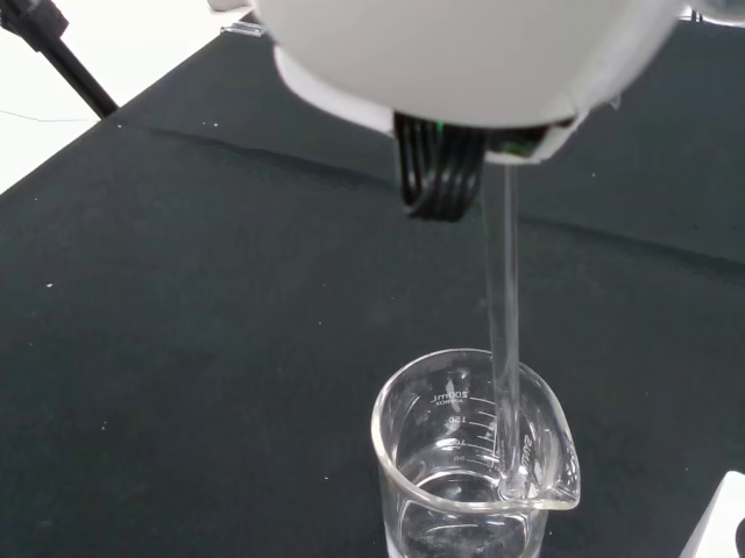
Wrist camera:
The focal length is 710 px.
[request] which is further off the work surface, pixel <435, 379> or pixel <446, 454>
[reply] Pixel <435, 379>.
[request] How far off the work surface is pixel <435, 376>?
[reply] ~9.0 cm.
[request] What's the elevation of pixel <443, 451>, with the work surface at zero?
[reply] ~4.3 cm.
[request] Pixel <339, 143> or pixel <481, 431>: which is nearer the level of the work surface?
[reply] Pixel <339, 143>.
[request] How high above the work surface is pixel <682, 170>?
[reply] ~0.0 cm.
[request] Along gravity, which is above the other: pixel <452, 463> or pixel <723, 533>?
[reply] Pixel <723, 533>.
